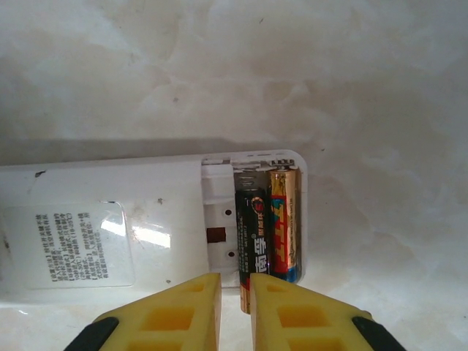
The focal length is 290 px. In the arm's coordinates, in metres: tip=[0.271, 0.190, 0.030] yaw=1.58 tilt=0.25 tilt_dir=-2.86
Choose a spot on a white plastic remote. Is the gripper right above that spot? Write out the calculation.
White plastic remote: pixel (110, 234)
Going straight down, the gripper lands at: (237, 274)
Offset right in the image ~ -0.042 m
Offset up in the image ~ 0.015 m
Image right, in the arm's axes = (cos(yaw), sin(yaw)) = (cos(1.58), sin(1.58)) = (-0.009, 1.000)
Image up, in the arm's axes = (-sin(yaw), cos(yaw)) = (-1.000, -0.009)
Move = offset right * image right + offset up * image up = -0.042 * (-0.009, 1.000) + 0.015 * (-1.000, -0.009) = (-0.015, -0.042) m
New position = tip + move = (0.271, 0.190) + (-0.015, -0.042) = (0.256, 0.148) m
Distance to move = sqrt((-0.015)**2 + (-0.042)**2) = 0.045 m
Lined up (within 0.02 m)? 0.045 >= 0.02, so no
